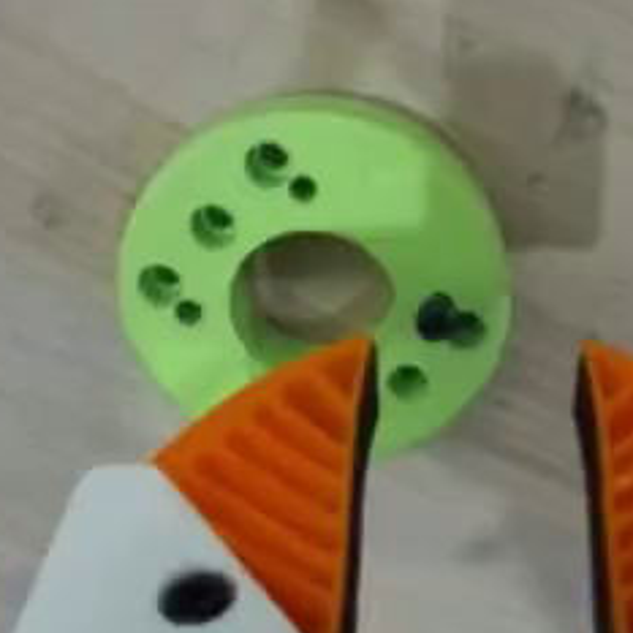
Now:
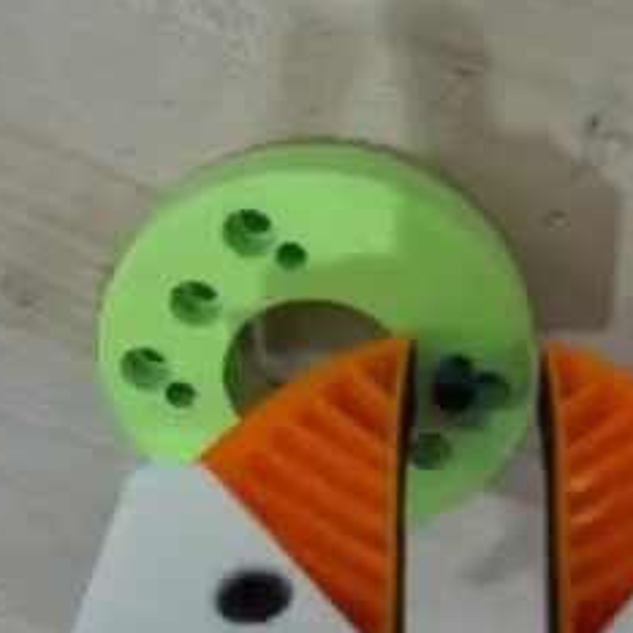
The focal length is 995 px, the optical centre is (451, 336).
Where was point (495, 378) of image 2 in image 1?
[473, 319]
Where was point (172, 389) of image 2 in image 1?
[182, 307]
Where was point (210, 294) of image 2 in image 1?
[225, 221]
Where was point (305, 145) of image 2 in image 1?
[323, 95]
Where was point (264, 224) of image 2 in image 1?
[282, 158]
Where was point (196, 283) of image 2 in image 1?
[214, 208]
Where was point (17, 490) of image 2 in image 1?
[19, 407]
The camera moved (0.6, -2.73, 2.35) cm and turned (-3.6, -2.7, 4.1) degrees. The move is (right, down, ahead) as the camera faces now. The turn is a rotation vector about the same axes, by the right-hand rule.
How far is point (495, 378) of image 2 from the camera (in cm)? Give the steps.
In image 1: (473, 319)
Lens distortion: small
Corrected for the turn = (473, 319) rotated by (3.6, 2.7, -4.1) degrees = (517, 253)
Disparity in y = 253 - 378 = -125 px
Pixels from centre = 253 - 336 = -83 px
Depth = (focal length × move down - pixels from centre × move ahead) / disparity = (995 × (-2.73) - (-83) × 2.35) / (-125) = (-2716.35 - (-195.05)) / (-125) = -2521.3 / (-125) = 20.2 cm
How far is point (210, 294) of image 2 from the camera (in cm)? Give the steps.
In image 1: (225, 221)
Lens distortion: small
Corrected for the turn = (225, 221) rotated by (3.6, 2.7, -4.1) degrees = (262, 173)
Disparity in y = 173 - 294 = -121 px
Pixels from centre = 173 - 336 = -163 px
Depth = (focal length × move down - pixels from centre × move ahead) / disparity = (995 × (-2.73) - (-163) × 2.35) / (-121) = (-2716.35 - (-383.05)) / (-121) = -2333.3 / (-121) = 19.3 cm
